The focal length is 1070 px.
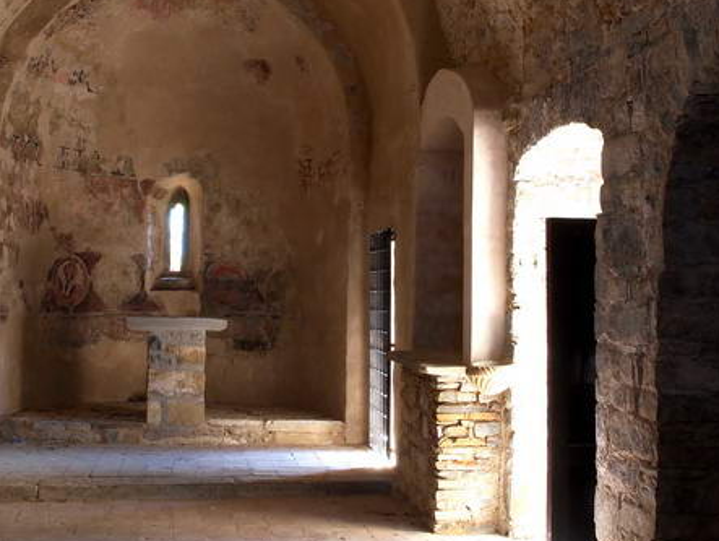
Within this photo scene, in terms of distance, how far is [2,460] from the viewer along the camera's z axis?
30.8ft

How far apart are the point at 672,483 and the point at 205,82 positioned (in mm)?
8439

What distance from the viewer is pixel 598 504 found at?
5.87m

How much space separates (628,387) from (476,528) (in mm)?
2444

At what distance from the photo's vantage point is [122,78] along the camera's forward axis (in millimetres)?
12027

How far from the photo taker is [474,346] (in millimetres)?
7521

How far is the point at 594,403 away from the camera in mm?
6336

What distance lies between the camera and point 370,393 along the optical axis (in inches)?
423

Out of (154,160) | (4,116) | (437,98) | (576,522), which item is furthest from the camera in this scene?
(154,160)

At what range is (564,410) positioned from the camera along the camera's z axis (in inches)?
250

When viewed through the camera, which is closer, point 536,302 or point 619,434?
point 619,434

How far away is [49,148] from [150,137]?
119 centimetres

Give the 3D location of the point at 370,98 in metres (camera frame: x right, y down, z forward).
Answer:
(0.11, -1.73, 10.67)

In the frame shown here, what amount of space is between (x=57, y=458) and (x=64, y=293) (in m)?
2.80

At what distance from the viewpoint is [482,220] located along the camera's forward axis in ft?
24.6

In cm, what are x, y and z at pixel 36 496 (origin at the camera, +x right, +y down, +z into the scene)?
(-250, 174, 830)

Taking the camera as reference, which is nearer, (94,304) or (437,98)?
(437,98)

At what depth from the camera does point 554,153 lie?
23.4ft

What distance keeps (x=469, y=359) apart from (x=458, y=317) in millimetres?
1194

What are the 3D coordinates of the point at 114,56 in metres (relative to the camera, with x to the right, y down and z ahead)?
(-2.77, -2.42, 11.87)

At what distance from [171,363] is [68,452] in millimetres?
1342

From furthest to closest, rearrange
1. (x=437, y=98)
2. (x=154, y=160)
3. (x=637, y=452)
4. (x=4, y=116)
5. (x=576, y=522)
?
(x=154, y=160) → (x=4, y=116) → (x=437, y=98) → (x=576, y=522) → (x=637, y=452)

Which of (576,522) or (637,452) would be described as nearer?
(637,452)
